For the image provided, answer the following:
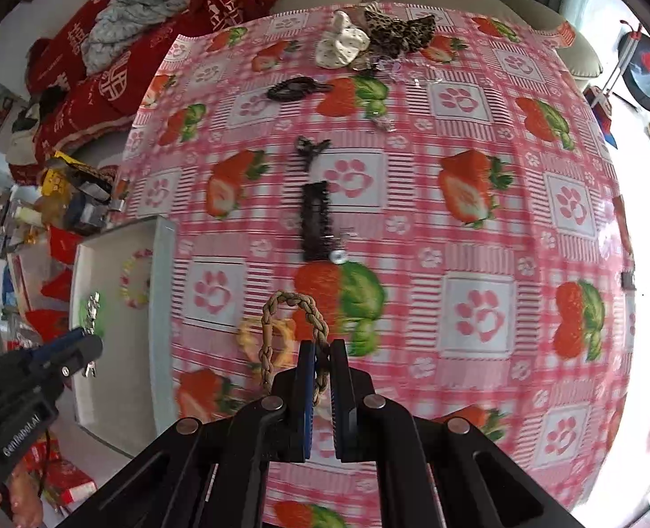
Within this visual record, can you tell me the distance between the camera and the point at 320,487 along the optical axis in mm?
200

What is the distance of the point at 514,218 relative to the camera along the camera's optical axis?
0.218m

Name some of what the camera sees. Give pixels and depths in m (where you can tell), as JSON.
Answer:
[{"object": "counter", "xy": [483, 226], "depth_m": 0.222}, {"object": "braided brown bracelet", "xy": [291, 328]}]

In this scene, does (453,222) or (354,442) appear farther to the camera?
(453,222)

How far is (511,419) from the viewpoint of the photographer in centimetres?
17.8

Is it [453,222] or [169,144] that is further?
[169,144]

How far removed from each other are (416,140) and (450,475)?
0.284 metres

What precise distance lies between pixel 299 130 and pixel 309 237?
136 millimetres

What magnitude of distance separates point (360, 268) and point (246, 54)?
41.8cm

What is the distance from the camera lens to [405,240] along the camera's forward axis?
0.236 metres

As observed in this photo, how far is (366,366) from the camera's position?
0.219 metres

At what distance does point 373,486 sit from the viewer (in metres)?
0.190

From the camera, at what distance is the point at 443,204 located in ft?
0.774

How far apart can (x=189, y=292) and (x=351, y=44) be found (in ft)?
1.202

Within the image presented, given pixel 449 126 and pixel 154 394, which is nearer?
pixel 154 394

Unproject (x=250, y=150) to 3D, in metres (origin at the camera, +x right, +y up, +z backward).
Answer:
(-0.086, 0.134, -0.294)

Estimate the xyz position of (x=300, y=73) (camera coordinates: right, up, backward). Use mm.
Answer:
(-32, 265, -313)

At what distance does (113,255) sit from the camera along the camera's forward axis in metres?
0.308
